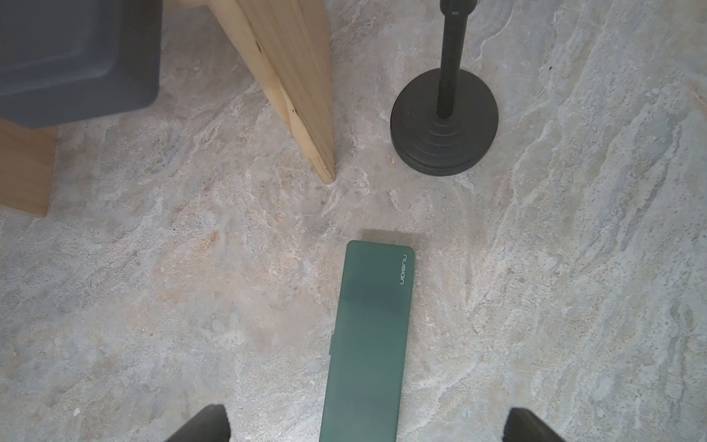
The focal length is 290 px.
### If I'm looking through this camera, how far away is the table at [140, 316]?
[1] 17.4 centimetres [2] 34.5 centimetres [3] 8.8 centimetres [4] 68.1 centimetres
2

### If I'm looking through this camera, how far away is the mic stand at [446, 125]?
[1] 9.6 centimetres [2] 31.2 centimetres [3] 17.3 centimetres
2

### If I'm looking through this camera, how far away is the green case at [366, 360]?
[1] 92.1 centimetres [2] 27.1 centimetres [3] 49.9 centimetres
2

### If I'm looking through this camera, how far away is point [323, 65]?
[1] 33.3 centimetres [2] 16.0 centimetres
1

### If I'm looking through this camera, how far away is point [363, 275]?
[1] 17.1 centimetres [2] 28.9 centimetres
2

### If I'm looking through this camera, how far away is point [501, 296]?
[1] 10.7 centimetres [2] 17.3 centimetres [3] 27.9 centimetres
3

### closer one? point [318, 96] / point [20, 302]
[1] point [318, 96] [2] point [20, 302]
1

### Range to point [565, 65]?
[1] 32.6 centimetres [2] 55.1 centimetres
1

